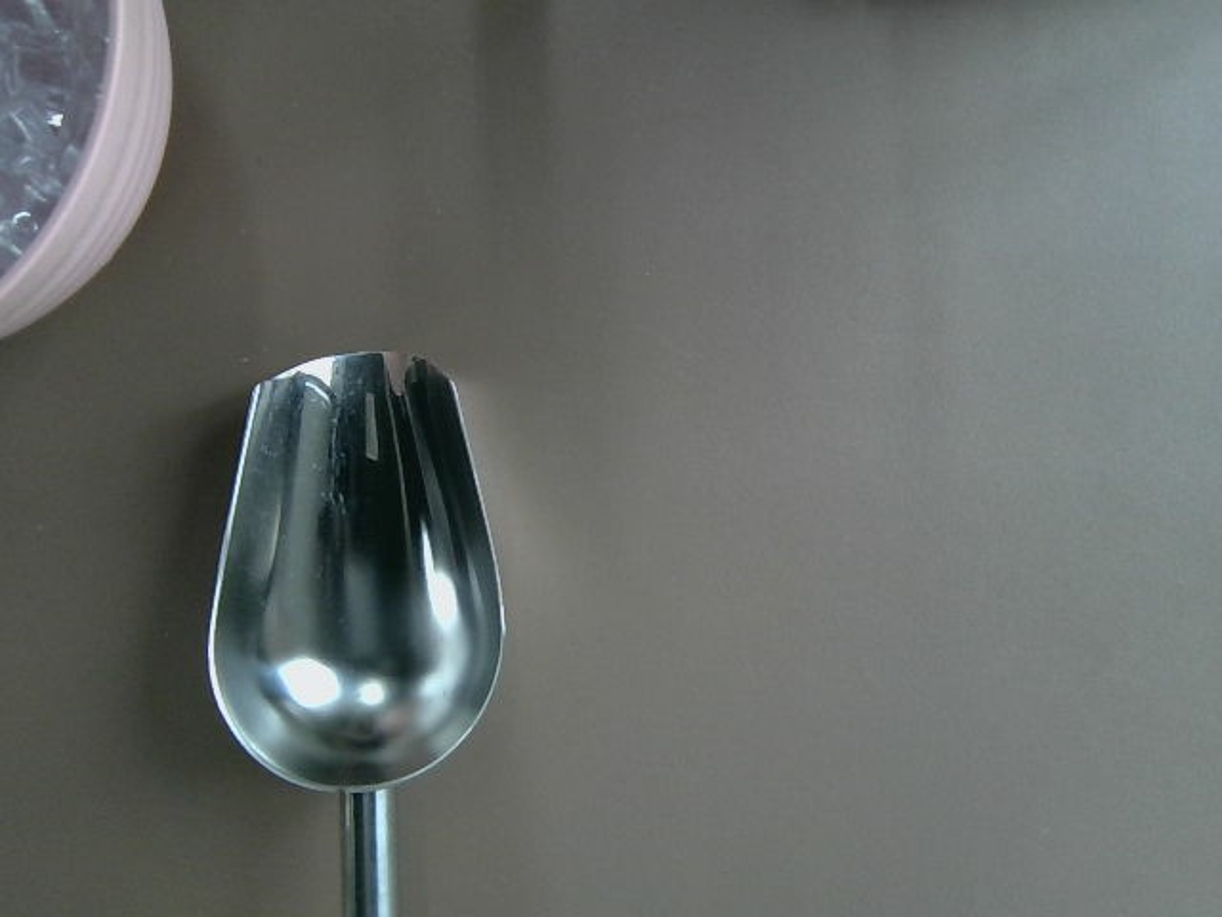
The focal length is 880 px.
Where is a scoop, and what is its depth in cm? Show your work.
Location: (354, 640)
Edges: (212, 609), (499, 654)
Size in pixels = sqrt((499 - 212)^2 + (654 - 609)^2) = 291 px
True size ≈ 9.9 cm
Depth = focal length * true size / size in pixels = 880 * 9.9 / 291 = 29.9 cm
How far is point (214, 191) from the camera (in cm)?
32.5
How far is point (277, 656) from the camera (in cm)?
30.4
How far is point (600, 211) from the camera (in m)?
0.329
